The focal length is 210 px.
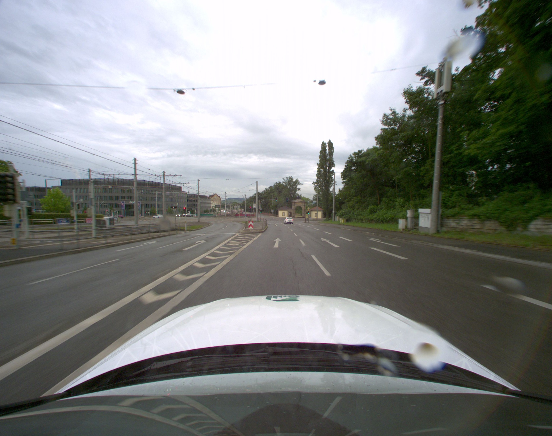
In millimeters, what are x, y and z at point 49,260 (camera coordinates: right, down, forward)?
(-9040, 1691, 8101)

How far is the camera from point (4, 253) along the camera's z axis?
28.7 ft

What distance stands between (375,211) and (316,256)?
77.7ft

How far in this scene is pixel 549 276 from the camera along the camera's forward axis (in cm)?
514

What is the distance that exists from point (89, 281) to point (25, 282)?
1.72 metres

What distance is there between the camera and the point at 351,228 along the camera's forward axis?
925 inches

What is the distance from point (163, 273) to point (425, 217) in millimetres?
18100

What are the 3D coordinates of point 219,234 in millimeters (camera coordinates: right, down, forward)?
(-5942, 1696, 20482)

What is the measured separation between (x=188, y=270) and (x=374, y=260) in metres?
6.10

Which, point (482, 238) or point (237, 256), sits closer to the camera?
point (237, 256)

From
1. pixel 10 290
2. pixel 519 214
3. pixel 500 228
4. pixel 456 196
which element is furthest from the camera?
pixel 456 196

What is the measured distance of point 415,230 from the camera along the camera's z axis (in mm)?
17089

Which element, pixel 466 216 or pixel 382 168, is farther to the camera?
pixel 382 168

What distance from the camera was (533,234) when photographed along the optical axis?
997cm

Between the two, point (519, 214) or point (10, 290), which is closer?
point (10, 290)

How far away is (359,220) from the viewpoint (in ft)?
104

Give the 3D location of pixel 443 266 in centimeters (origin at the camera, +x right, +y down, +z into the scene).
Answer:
(495, 149, 624)

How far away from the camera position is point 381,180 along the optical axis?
114ft

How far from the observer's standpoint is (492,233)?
1165 centimetres

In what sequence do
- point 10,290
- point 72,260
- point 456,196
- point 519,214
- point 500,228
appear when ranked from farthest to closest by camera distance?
point 456,196, point 500,228, point 519,214, point 72,260, point 10,290

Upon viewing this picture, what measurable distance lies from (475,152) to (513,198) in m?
4.86

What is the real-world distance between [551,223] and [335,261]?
10699 millimetres

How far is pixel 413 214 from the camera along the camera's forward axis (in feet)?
61.5
